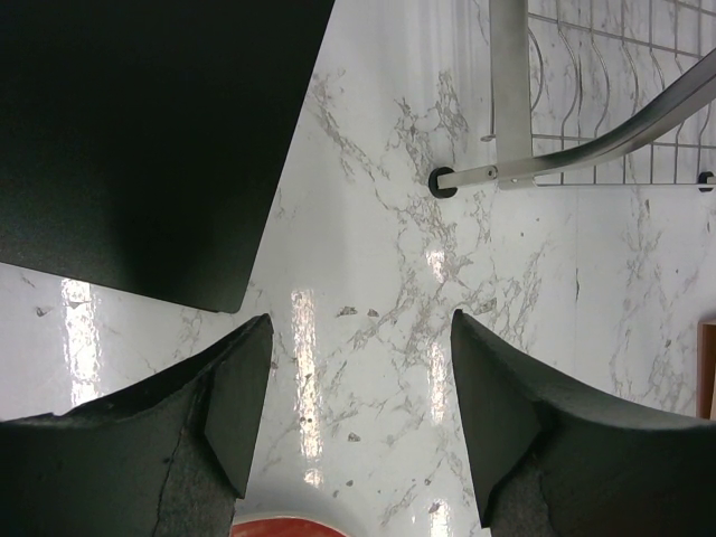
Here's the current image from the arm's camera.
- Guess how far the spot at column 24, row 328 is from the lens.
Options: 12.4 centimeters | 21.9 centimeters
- 21.9 centimeters
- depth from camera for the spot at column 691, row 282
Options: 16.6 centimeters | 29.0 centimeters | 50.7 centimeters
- 50.7 centimeters
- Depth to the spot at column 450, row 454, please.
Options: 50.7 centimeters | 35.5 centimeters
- 35.5 centimeters
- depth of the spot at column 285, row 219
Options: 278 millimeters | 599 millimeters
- 278 millimeters
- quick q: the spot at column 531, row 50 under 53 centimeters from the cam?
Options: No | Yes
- Yes
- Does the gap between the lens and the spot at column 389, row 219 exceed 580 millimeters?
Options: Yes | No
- No
